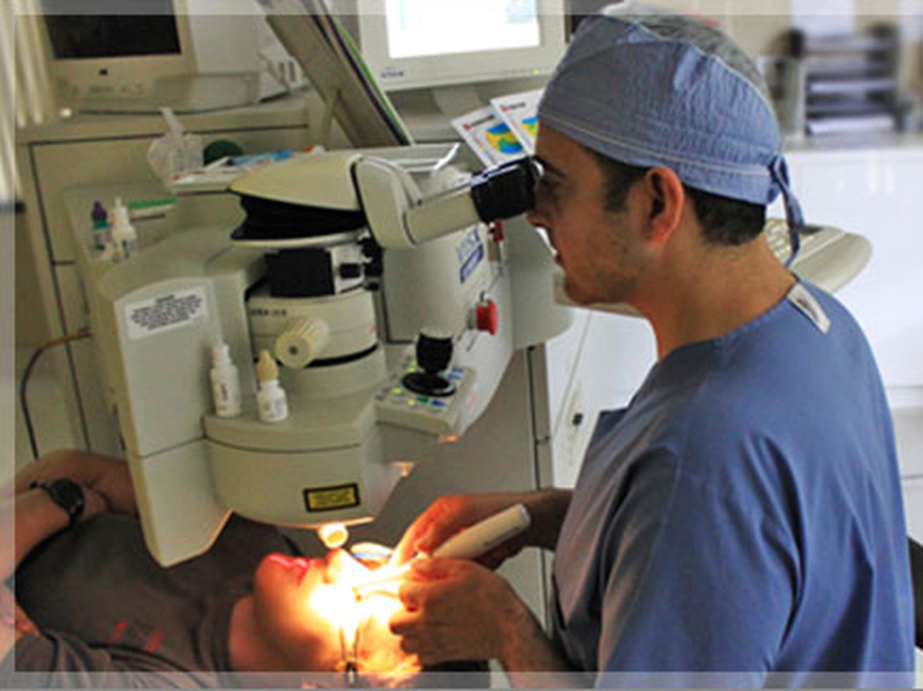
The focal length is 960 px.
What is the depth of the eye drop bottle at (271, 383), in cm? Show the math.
Opposite edges: (265, 350), (274, 422)
Actual size ≈ 7.8 cm
Size in pixels = √((274 - 265)² + (422 - 350)²) = 73 px
Distance from the camera = focal length × actual size / size in pixels = 960 × 7.8 / 73 = 102.6 cm
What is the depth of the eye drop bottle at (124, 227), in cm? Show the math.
Opposite edges: (113, 200), (131, 253)
Actual size ≈ 7.2 cm
Size in pixels = √((131 - 113)² + (253 - 200)²) = 56 px
Distance from the camera = focal length × actual size / size in pixels = 960 × 7.2 / 56 = 123.4 cm
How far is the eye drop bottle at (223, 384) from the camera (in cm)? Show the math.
Opposite edges: (219, 341), (229, 417)
Actual size ≈ 8.3 cm
Size in pixels = √((229 - 219)² + (417 - 341)²) = 77 px
Distance from the camera = focal length × actual size / size in pixels = 960 × 8.3 / 77 = 103.5 cm
